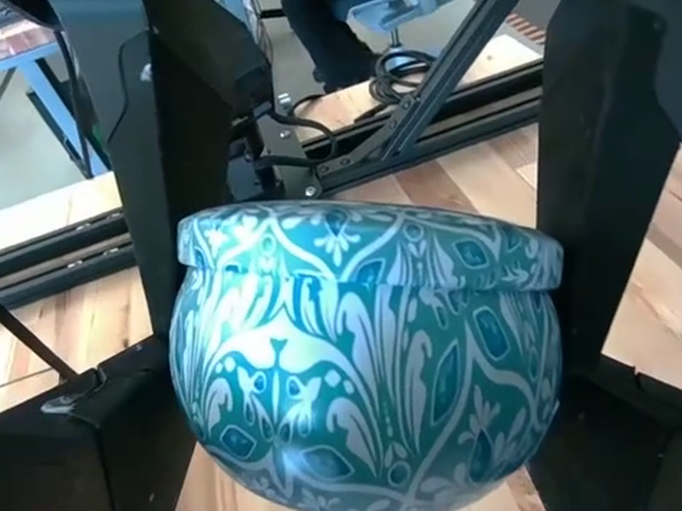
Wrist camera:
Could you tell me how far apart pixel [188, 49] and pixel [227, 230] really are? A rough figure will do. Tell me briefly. Straight line: 47 mm.
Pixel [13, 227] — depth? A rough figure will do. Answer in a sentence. It's roughly 596 mm from the lens.
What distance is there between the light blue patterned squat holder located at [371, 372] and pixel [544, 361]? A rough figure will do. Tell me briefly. roughly 28 mm
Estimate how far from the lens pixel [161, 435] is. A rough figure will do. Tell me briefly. Looks like 73 mm.
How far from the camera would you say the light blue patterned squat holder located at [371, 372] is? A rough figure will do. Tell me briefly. Approximately 62 mm.
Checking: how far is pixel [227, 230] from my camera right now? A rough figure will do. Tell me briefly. Estimated at 68 mm.
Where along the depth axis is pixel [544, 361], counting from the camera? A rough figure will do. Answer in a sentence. It's 72 mm away.
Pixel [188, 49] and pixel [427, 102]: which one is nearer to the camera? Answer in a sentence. That's pixel [188, 49].
